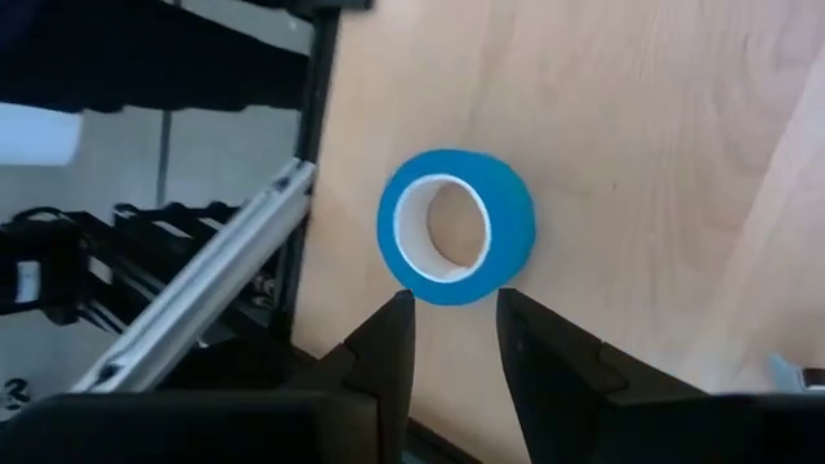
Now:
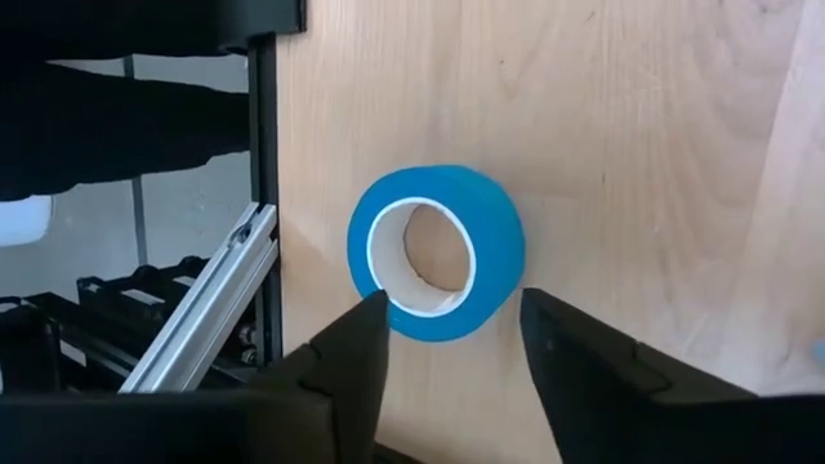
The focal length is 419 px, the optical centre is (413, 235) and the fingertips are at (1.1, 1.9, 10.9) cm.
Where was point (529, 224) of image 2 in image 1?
[542, 217]
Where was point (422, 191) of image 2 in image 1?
[453, 171]
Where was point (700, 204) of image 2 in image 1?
[694, 222]
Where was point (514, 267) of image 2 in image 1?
[522, 252]
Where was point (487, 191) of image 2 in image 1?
[510, 181]
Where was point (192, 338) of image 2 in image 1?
[216, 278]
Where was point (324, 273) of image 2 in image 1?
[350, 234]
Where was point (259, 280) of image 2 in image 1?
[288, 231]
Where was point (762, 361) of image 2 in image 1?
[719, 368]
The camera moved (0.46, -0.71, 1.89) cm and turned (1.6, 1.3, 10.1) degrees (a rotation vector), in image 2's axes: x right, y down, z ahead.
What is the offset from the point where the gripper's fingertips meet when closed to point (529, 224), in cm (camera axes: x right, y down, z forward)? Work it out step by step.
Match in image 1: (542, 217)
Lens distortion: small
With the camera's turn undone = (542, 217) rotated by (-1.6, -1.3, -10.1) degrees = (527, 207)
Shift in y = 207 - 224 = -17 px
Pixels from centre = 207 - 235 = -28 px
Depth = (focal length * move down - pixels from centre * move ahead) / shift = (419 * (-0.71) - (-28) * 1.89) / (-17) = (-297.49 - (-52.92)) / (-17) = -244.57 / (-17) = 14.4 cm
Right of the camera = (x - centre x) * depth / focal length = (529 - 413) * 14.4 / 419 = 4.0 cm
Down from the camera = (y - centre y) * depth / focal length = (224 - 235) * 14.4 / 419 = -0.4 cm
Offset = (right, down, depth) - fingertips = (4.0, -0.4, 14.4) - (1.1, 1.9, 10.9) = (2.9, -2.3, 3.5) cm
Between the fingers? no
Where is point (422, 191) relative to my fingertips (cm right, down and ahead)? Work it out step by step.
Match in image 1: (453, 171)
Lens distortion: small
With the camera's turn undone = (453, 171) rotated by (-1.6, -1.3, -10.1) degrees = (433, 178)
Shift in y = 178 - 191 = -13 px
Pixels from centre = 178 - 235 = -57 px
Depth = (focal length * move down - pixels from centre * move ahead) / shift = (419 * (-0.71) - (-57) * 1.89) / (-13) = (-297.49 - (-107.73)) / (-13) = -189.76 / (-13) = 14.6 cm
Right of the camera = (x - centre x) * depth / focal length = (422 - 413) * 14.6 / 419 = 0.3 cm
Down from the camera = (y - centre y) * depth / focal length = (191 - 235) * 14.6 / 419 = -1.5 cm
Offset = (right, down, depth) - fingertips = (0.3, -1.5, 14.6) - (1.1, 1.9, 10.9) = (-0.8, -3.4, 3.7) cm
Between the fingers? no
